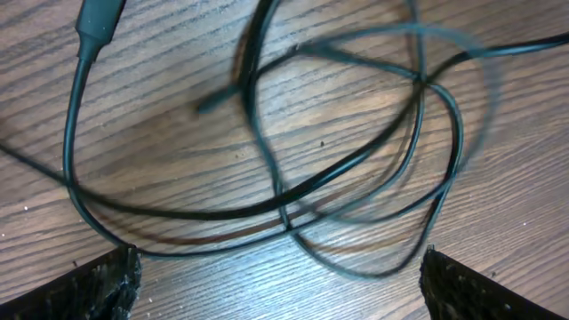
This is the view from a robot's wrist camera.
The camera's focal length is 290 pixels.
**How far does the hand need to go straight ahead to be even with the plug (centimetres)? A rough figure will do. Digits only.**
8

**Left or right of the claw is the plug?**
left

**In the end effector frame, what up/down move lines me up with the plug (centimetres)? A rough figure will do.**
7 up

